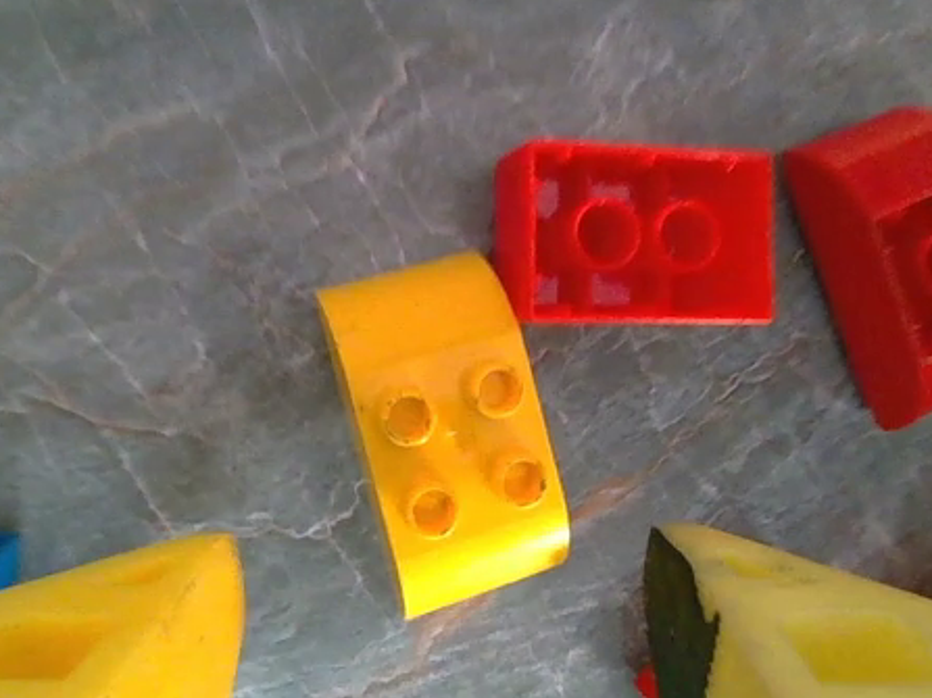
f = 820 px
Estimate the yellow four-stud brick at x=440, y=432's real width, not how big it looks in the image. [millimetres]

around 32 mm

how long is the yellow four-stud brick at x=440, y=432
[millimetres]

around 59 mm

